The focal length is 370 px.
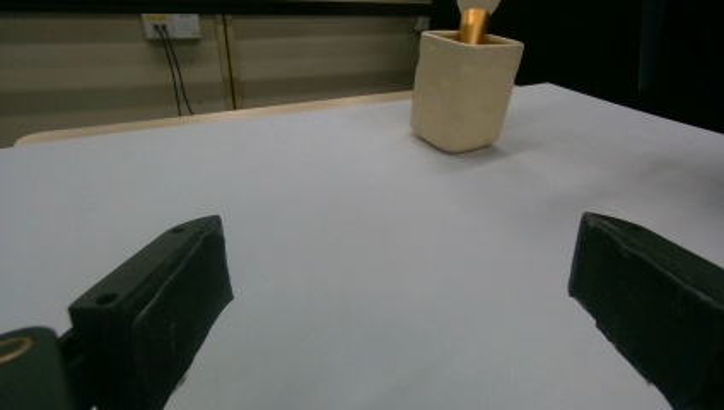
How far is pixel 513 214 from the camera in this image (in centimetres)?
30.2

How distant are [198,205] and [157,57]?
1.237 meters

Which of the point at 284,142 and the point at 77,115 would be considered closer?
the point at 284,142

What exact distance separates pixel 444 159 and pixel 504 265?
160 mm

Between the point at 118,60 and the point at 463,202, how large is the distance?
1338 millimetres

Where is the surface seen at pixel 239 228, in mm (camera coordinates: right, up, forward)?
(-87, -16, 263)

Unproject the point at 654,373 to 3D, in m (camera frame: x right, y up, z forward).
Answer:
(0.057, -0.032, 0.071)

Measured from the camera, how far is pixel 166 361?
0.216 ft

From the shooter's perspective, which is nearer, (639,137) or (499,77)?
(499,77)

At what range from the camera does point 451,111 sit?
0.362 m

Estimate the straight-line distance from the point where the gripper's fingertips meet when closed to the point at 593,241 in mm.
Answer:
52

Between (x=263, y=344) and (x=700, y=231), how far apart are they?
345mm

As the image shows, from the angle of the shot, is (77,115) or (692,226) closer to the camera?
(692,226)

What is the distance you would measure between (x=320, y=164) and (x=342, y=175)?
0.028 meters

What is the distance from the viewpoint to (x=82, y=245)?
0.237 metres

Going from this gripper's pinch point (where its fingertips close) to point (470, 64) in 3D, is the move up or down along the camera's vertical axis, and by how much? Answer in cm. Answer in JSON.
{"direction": "up", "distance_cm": 13.5}

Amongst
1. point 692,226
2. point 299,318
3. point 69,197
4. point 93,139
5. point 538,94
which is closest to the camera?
point 299,318

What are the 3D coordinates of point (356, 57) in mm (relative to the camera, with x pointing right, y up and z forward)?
(-30, 673, 1680)

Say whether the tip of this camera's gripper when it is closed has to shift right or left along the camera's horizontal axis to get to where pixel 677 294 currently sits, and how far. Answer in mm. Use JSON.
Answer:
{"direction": "right", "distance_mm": 46}

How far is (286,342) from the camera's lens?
0.187m

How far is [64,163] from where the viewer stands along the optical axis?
0.323 meters

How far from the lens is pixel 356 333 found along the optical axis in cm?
19.4

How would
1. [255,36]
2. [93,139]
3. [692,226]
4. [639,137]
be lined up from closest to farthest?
[692,226] < [93,139] < [639,137] < [255,36]

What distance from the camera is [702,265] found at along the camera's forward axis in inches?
2.70

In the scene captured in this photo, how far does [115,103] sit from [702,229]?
1.515m

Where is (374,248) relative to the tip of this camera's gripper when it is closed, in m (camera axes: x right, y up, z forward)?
(-0.001, -0.022, 0.140)

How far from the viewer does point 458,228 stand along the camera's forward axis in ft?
0.919
